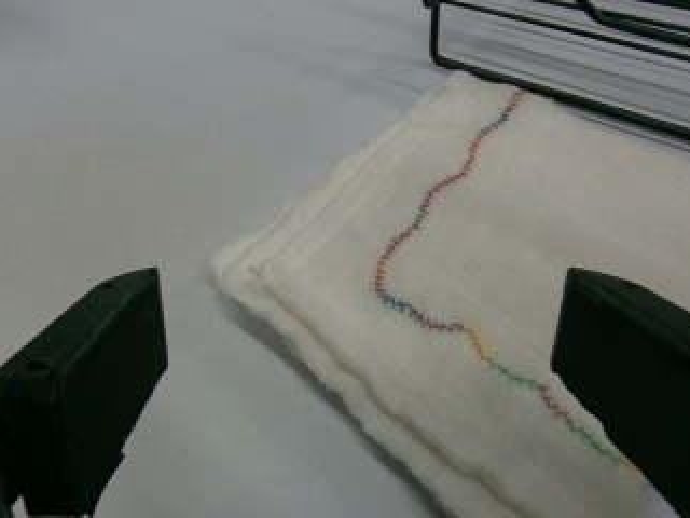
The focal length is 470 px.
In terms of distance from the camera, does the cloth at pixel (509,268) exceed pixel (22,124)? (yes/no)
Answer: no
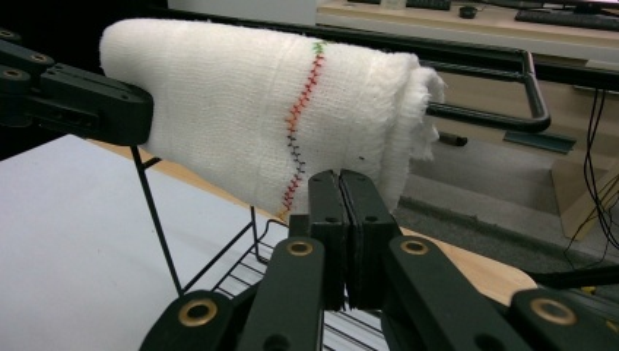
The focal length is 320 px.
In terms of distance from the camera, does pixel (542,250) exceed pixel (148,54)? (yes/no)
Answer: yes
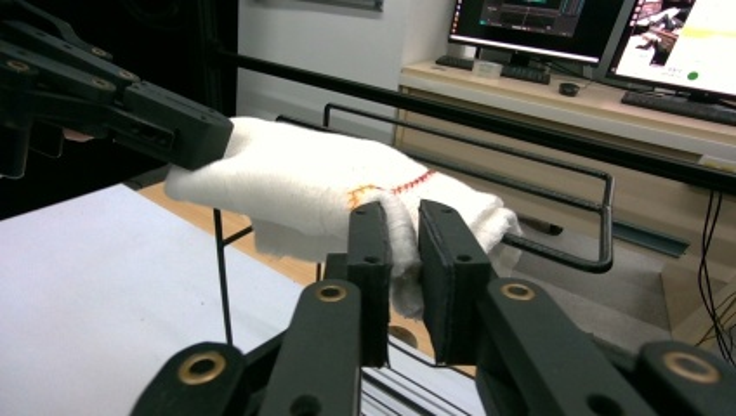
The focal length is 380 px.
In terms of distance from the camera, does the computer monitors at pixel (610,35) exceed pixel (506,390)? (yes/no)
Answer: yes
